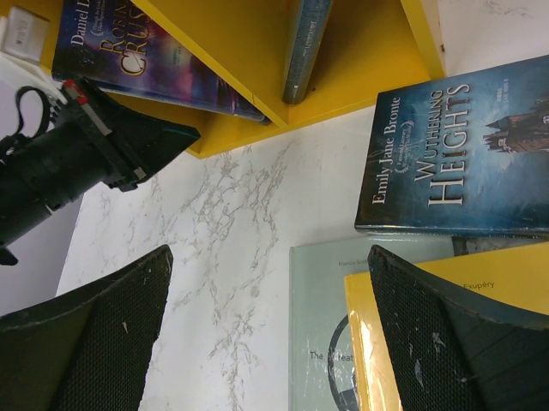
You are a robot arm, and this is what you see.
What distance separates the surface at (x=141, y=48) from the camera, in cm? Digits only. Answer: 34.9
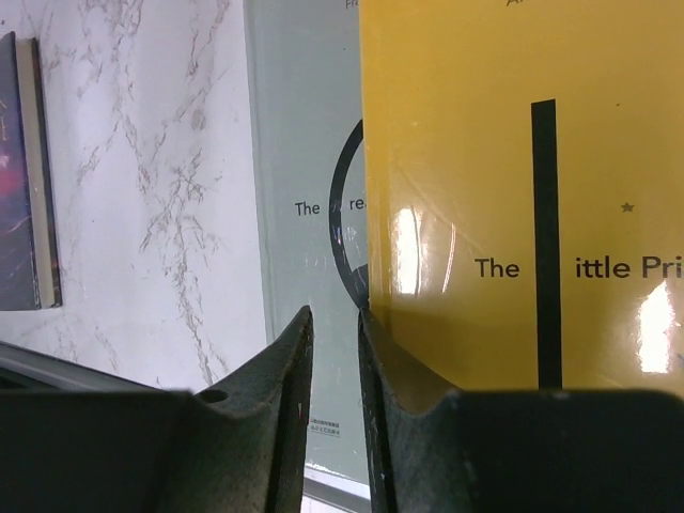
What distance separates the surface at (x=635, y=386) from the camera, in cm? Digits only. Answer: 10.7
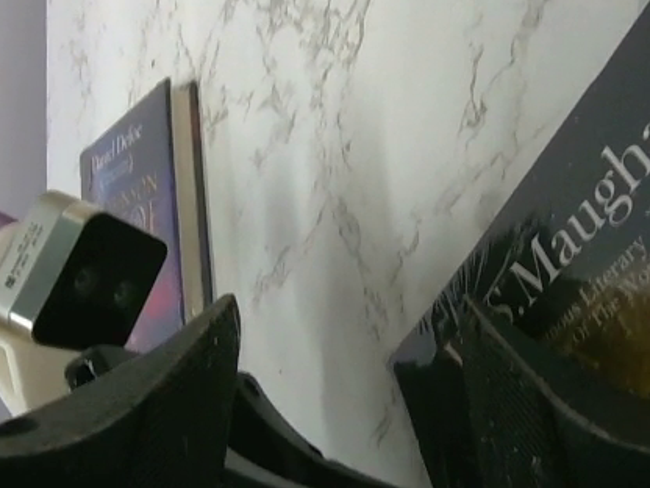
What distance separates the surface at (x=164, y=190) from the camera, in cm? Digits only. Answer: 31.9
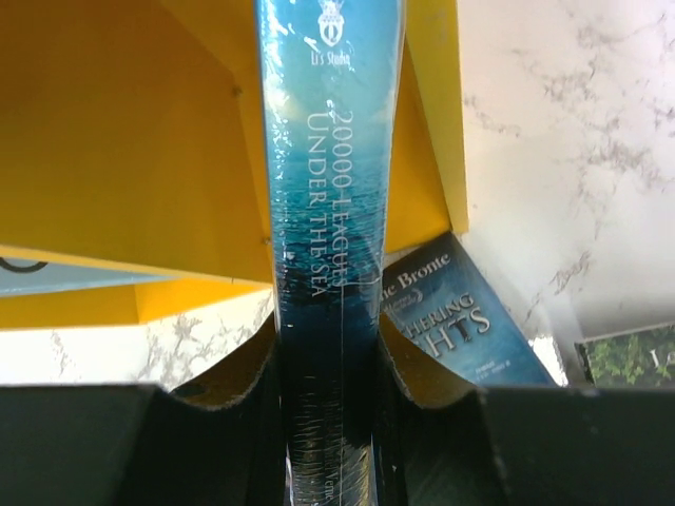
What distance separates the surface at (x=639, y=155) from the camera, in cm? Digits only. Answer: 30.8
